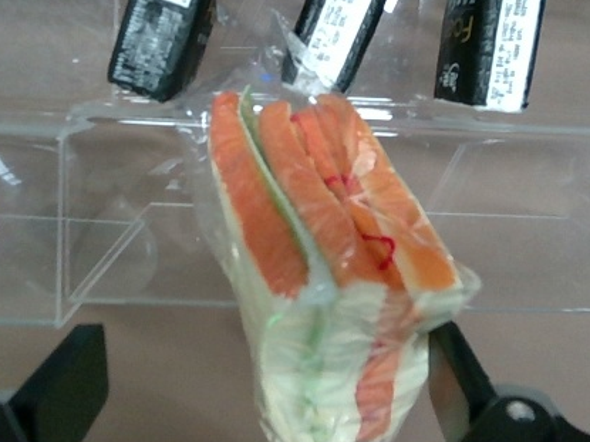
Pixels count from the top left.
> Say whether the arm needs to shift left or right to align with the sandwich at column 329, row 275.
right
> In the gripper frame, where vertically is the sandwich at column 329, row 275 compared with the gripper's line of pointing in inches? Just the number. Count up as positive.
1.0
